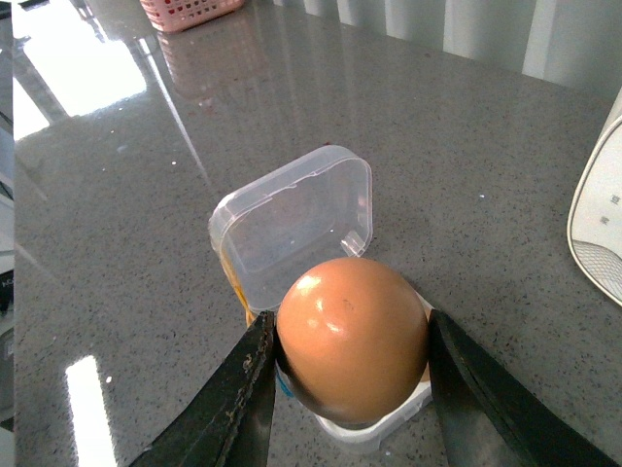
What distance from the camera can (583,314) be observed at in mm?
264

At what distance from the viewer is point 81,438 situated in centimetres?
27.4

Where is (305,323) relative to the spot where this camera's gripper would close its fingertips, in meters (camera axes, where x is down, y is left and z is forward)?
(-0.003, 0.009, -0.013)

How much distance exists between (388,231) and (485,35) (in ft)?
1.199

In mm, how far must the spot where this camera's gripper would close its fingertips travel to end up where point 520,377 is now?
202

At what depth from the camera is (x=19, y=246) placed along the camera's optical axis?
460 millimetres

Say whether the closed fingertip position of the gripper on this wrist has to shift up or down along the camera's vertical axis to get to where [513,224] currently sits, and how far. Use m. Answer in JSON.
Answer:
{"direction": "up", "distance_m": 0.035}

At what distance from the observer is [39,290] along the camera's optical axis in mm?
396

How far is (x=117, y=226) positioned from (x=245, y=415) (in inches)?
17.03

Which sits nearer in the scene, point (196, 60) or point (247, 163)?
point (247, 163)

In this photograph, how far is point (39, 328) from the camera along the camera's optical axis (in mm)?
359

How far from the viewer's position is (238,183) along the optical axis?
1.508ft

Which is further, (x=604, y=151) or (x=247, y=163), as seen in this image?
(x=247, y=163)

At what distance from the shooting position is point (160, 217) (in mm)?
440

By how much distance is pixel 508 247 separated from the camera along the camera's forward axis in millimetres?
316

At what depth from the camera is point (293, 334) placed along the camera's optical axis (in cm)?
8.9

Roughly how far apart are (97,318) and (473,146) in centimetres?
41.6

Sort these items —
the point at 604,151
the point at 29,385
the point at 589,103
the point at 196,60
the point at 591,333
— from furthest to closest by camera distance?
the point at 196,60 → the point at 589,103 → the point at 29,385 → the point at 591,333 → the point at 604,151

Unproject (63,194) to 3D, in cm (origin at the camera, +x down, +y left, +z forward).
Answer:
(-6.1, 34.0, 52.5)

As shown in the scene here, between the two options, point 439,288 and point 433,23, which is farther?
point 433,23

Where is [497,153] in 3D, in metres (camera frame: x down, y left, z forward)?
(-0.089, -0.194, 0.403)

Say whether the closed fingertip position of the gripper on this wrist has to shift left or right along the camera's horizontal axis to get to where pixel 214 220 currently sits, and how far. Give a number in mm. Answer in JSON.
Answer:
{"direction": "left", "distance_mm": 60}

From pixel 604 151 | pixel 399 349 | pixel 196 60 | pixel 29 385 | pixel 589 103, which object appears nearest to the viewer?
pixel 399 349

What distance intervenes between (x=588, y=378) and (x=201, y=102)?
24.51 inches

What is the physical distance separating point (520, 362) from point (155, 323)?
0.284 metres

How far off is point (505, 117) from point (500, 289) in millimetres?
249

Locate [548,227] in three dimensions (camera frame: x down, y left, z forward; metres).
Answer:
(-0.009, -0.199, 0.322)
